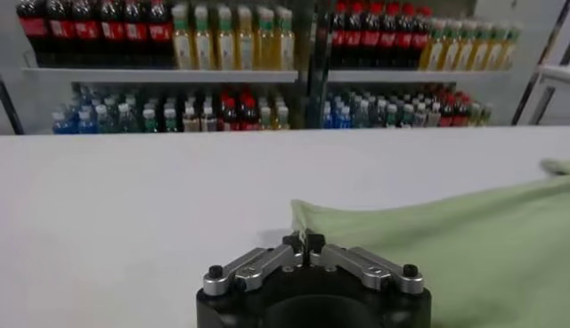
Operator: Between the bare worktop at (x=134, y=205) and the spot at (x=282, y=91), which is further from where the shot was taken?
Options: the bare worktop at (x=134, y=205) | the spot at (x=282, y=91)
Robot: the spot at (x=282, y=91)
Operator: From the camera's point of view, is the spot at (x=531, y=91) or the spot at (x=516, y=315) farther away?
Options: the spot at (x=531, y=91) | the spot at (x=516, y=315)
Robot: the spot at (x=531, y=91)
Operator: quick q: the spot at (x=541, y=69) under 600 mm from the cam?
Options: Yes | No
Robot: No
